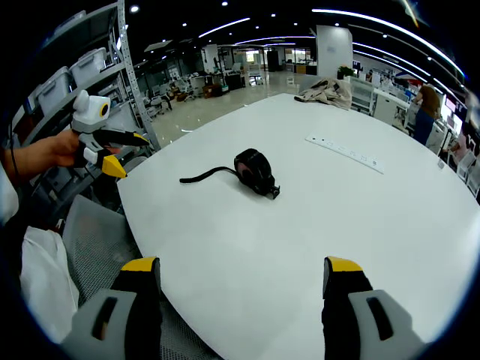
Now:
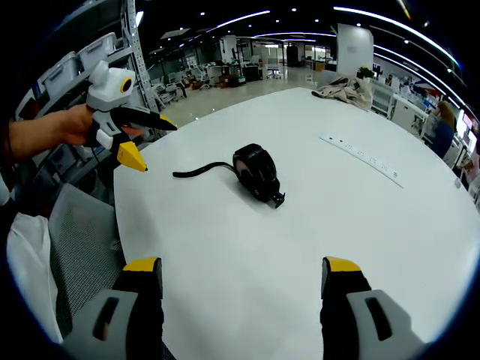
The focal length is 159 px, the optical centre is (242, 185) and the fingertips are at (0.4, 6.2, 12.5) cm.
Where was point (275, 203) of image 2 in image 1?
[273, 195]
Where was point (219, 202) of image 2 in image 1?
[222, 202]
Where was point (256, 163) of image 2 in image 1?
[255, 164]
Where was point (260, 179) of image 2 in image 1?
[259, 176]
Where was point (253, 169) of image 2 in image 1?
[253, 169]
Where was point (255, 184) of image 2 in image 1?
[255, 181]
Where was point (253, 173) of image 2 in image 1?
[253, 172]
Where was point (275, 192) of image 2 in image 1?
[271, 186]
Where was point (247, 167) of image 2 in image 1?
[247, 167]
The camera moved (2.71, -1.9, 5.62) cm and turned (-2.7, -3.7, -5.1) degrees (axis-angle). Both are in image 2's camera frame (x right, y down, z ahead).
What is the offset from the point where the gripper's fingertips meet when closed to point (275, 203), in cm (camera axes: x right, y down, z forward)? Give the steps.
Same point in image 1: (273, 195)
Lens distortion: small
Without the rotation = (273, 195) rotated by (2.7, 3.7, 5.1) degrees = (283, 191)
Disparity in y = 191 - 203 = -12 px
Pixels from centre = 191 - 185 = 6 px
Depth = (focal length * move down - pixels from centre * move ahead) / disparity = (159 * (-1.9) - 6 * 5.62) / (-12) = (-302.1 - 33.72) / (-12) = -335.82 / (-12) = 28.0 cm
Right of the camera = (x - centre x) * depth / focal length = (275 - 242) * 28.0 / 159 = 5.8 cm
Down from the camera = (y - centre y) * depth / focal length = (203 - 185) * 28.0 / 159 = 3.2 cm
From the fingertips = (right, down, depth) - fingertips = (5.8, 3.2, 28.0) - (0.4, 6.2, 12.5) = (5.4, -3.0, 15.5) cm
Between the fingers? no
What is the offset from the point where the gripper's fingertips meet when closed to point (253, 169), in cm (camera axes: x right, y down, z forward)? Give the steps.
Same point in image 1: (253, 169)
Lens distortion: small
Without the rotation = (253, 169) rotated by (2.7, 3.7, 5.1) degrees = (265, 163)
Disparity in x = 265 - 253 = 12 px
Pixels from centre = 265 - 242 = 23 px
Depth = (focal length * move right - pixels from centre * move ahead) / disparity = (159 * 2.71 - 23 * 5.62) / 12 = (430.89 - 129.26) / 12 = 301.63 / 12 = 25.1 cm
Right of the camera = (x - centre x) * depth / focal length = (253 - 242) * 25.1 / 159 = 1.7 cm
Down from the camera = (y - centre y) * depth / focal length = (169 - 185) * 25.1 / 159 = -2.5 cm
From the fingertips = (right, down, depth) - fingertips = (1.7, -2.5, 25.1) - (0.4, 6.2, 12.5) = (1.3, -8.7, 12.6) cm
Between the fingers? no
